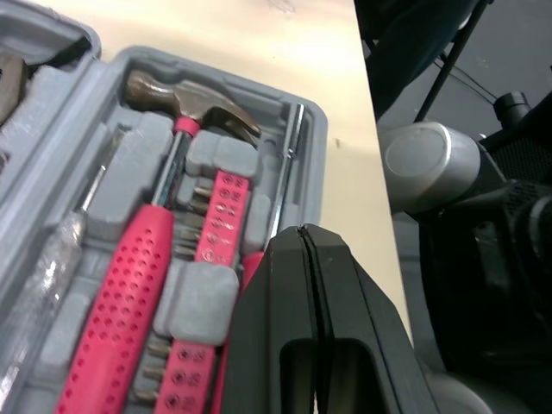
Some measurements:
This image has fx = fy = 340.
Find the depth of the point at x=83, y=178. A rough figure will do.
About 14 centimetres
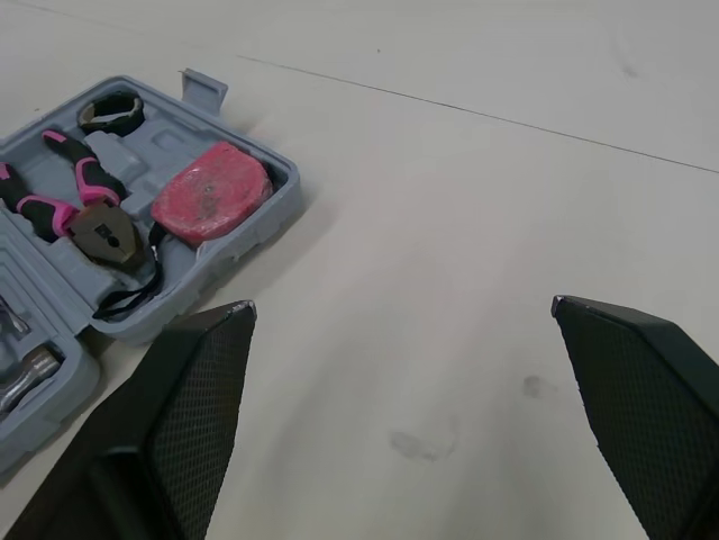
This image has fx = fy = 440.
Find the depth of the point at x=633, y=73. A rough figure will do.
About 26 centimetres
